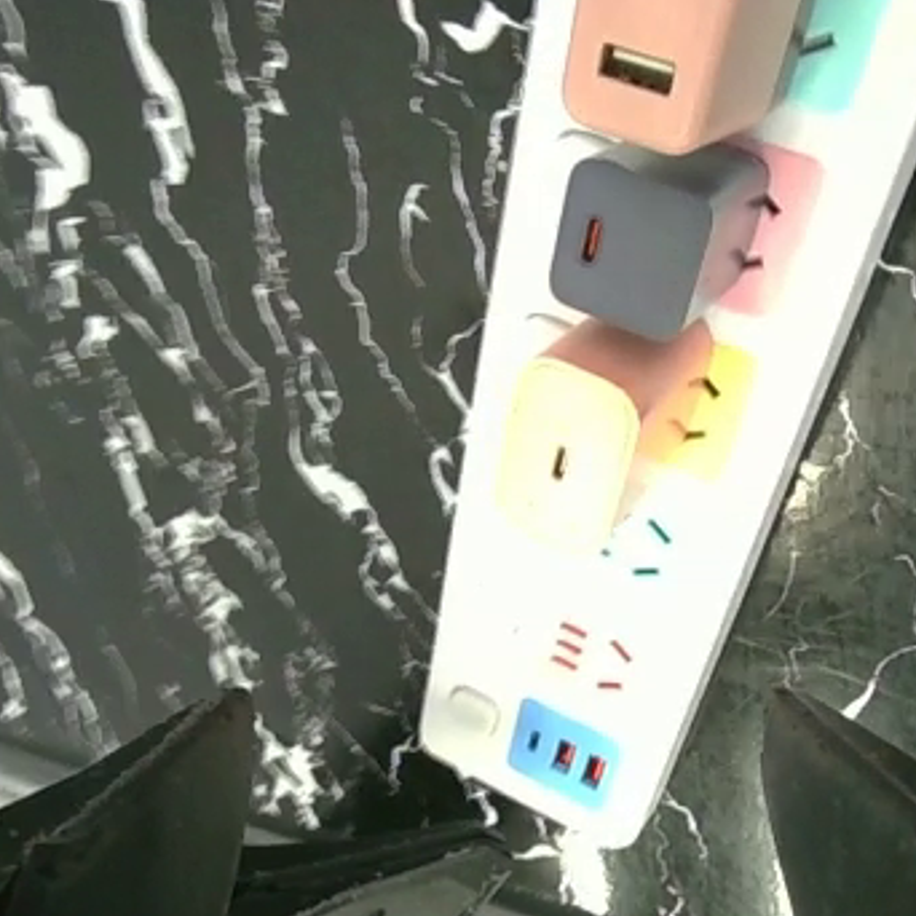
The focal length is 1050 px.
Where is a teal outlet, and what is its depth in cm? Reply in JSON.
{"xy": [847, 14], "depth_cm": 18.3}
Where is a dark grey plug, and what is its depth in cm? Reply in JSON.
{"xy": [657, 229], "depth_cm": 18.4}
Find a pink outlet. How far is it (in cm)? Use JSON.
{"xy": [794, 175], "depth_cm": 20.1}
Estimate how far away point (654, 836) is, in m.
0.365
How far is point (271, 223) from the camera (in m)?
0.304
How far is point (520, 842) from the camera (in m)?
0.402
